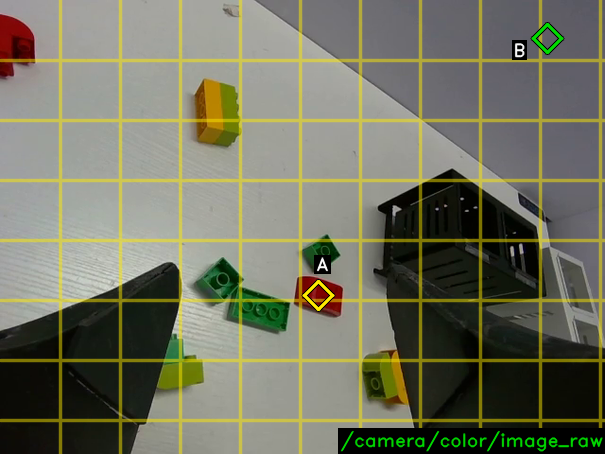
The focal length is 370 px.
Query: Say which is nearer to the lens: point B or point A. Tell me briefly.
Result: Of point B and point A, the lower depth value goes to point A.
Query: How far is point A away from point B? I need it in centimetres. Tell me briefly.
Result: Straight-line distance, point A to point B: 50.8 cm.
